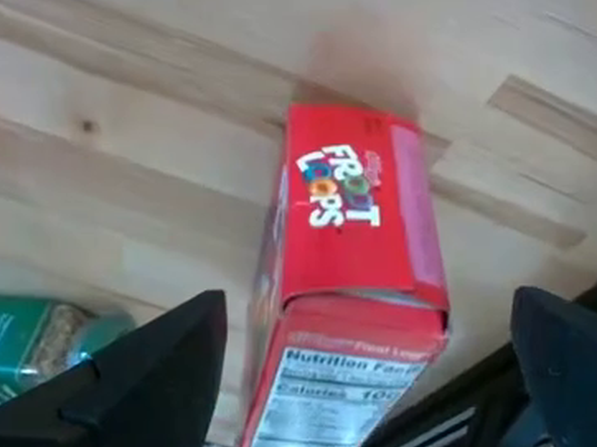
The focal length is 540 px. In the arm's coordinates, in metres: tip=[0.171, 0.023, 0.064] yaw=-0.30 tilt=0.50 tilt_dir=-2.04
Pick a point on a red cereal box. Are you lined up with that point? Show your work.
Red cereal box: pixel (352, 294)
Going straight down, the gripper lands at: (386, 221)
Offset right in the picture ≈ -0.008 m
Offset up in the picture ≈ -0.006 m
Picture right, in the arm's axes = (cos(yaw), sin(yaw)) = (cos(-0.30), sin(-0.30)) = (0.955, -0.296)
Picture up, in the arm's axes = (-sin(yaw), cos(yaw)) = (0.296, 0.955)
Move = offset right × picture right + offset up × picture up = -0.008 × (0.955, -0.296) + (-0.006) × (0.296, 0.955) = (-0.009, -0.003) m
New position = tip + move = (0.171, 0.023) + (-0.009, -0.003) = (0.162, 0.020) m
Distance to move = √((-0.009)² + (-0.003)²) = 0.009 m
Lined up (within 0.02 m)? 0.009 < 0.02, so yes
